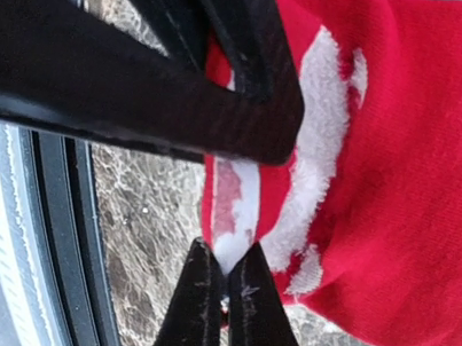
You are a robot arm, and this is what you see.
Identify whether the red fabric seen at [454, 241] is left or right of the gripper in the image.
right
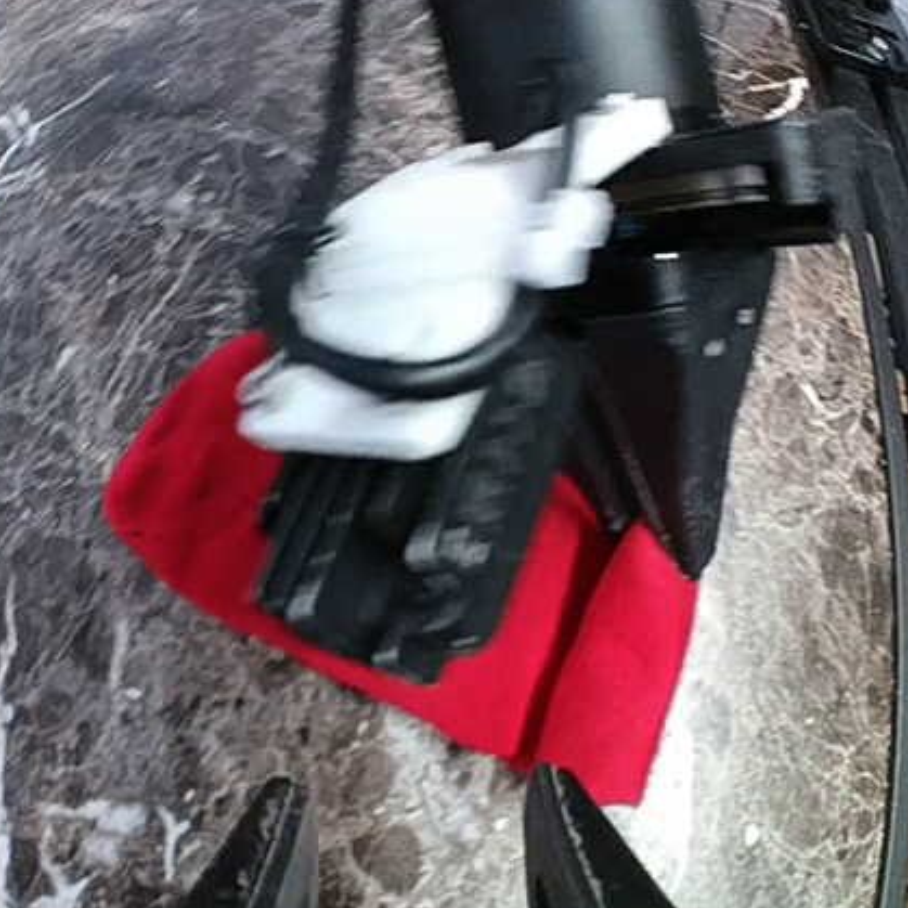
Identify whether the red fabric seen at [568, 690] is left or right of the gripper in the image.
right
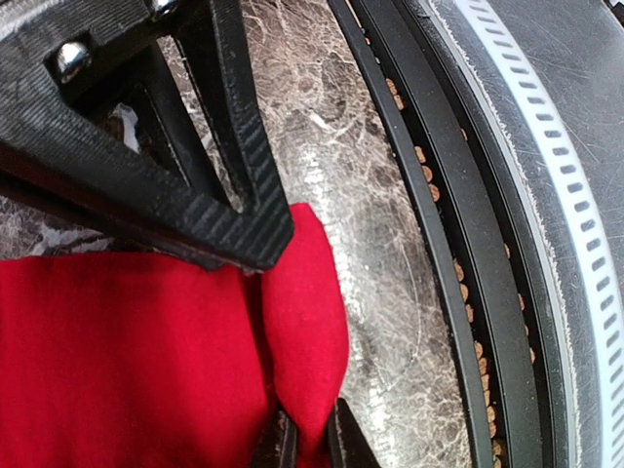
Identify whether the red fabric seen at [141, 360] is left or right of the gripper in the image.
left
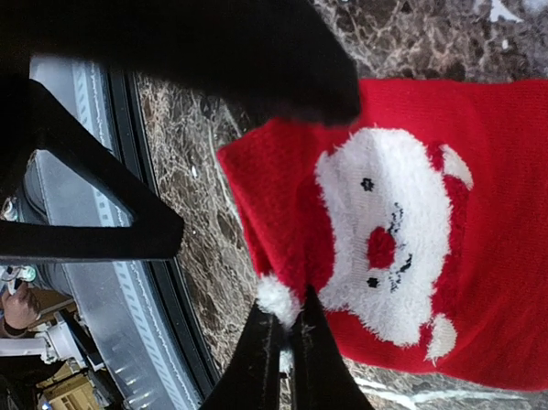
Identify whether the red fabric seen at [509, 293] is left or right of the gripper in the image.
right
